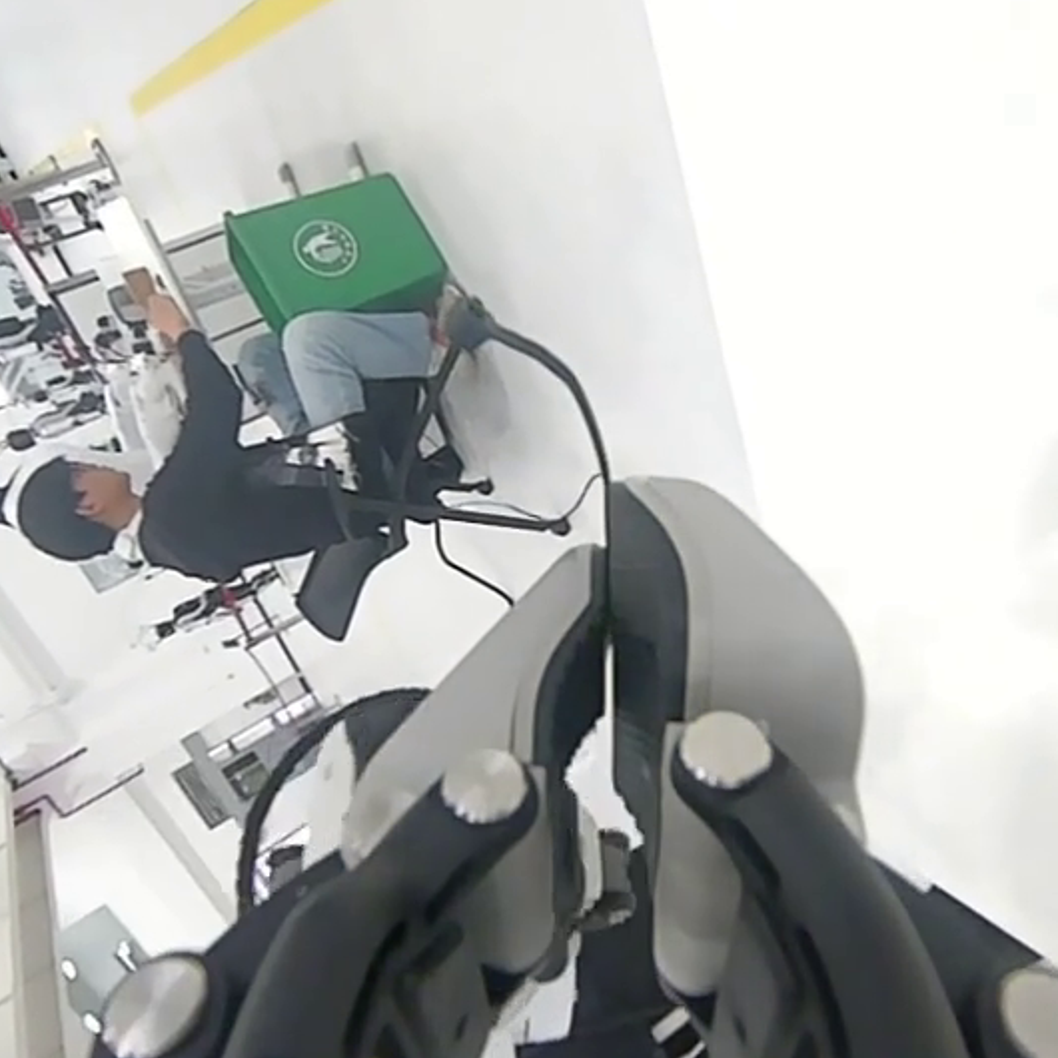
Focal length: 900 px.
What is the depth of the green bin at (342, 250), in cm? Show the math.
True size ≈ 47.5 cm
Edges: (243, 285), (428, 234)
Apparent size = sqrt((428 - 243)^2 + (285 - 234)^2) = 192 px
Depth = focal length * true size / apparent size = 900 * 47.5 / 192 = 222.7 cm
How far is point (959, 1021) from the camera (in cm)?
7.2
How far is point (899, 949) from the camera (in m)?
0.070
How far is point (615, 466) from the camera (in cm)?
204.6
